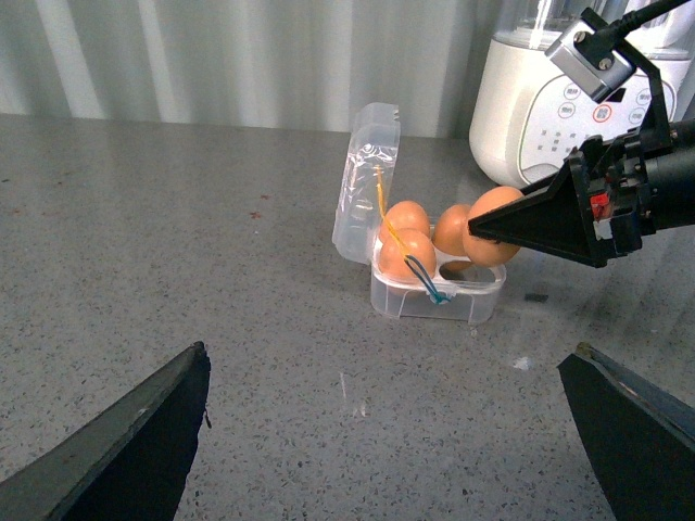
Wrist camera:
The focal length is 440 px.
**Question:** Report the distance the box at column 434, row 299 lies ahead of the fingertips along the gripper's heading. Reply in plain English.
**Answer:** Projected onto the approach axis, the distance from the fingertips to the box at column 434, row 299 comes to 17.7 centimetres.

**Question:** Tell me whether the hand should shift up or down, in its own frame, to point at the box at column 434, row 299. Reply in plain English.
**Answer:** For pointing at the box at column 434, row 299, the required vertical shift in gripper coordinates is down.

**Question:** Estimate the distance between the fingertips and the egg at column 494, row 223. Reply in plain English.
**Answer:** The gap from the gripper tips to the egg at column 494, row 223 is around 20.8 centimetres.

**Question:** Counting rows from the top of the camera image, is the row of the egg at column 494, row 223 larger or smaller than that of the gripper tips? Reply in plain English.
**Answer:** The row number is smaller for the egg at column 494, row 223.

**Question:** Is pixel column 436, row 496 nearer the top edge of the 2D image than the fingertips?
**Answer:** No.

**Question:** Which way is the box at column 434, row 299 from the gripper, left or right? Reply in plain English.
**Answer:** The box at column 434, row 299 lies to the gripper's right.

